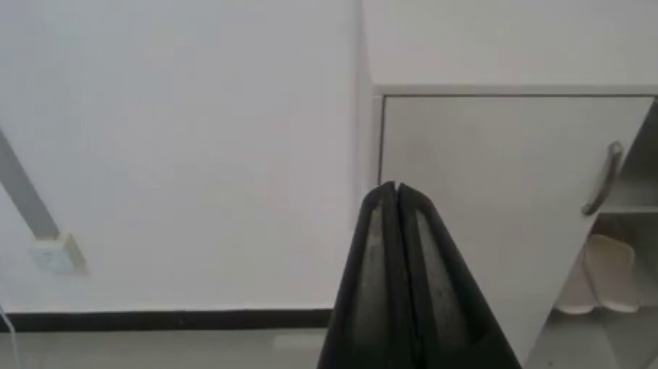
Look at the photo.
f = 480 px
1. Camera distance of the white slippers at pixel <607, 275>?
It's roughly 26.2 inches from the lens.
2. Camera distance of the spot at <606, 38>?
It's roughly 16.4 inches from the lens.
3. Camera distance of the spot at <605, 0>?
It's roughly 19.5 inches from the lens.
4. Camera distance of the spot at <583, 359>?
It's roughly 30.4 inches from the lens.
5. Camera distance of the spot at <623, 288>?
It's roughly 25.5 inches from the lens.
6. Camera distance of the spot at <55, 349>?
It's roughly 37.3 inches from the lens.
